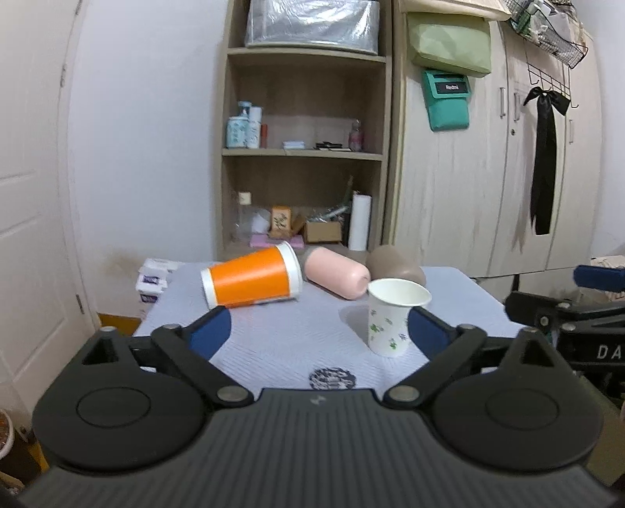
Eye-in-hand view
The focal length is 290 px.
What depth would a depth sensor at the camera report for the spot at x=378, y=305? Reply in plain English. By my estimate, the spot at x=378, y=305 is 31.8 centimetres from the camera.
From the camera, how far is the spot at x=283, y=172? Reply in plain English. The camera sees the spot at x=283, y=172 at a depth of 106.9 centimetres.
Are the camera and the spot at x=447, y=381 more than 2 centimetres apart? Reply YES or NO. YES.
